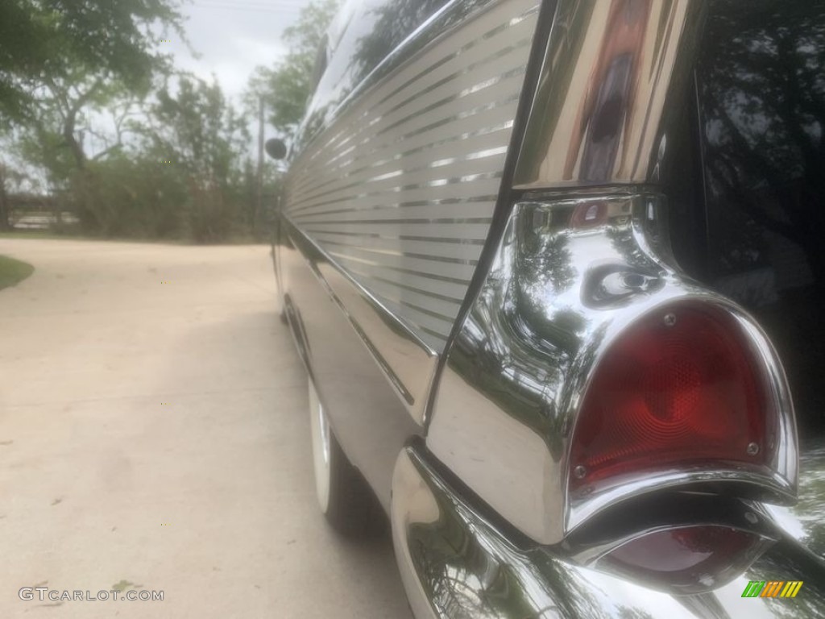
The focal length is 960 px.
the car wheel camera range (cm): 259
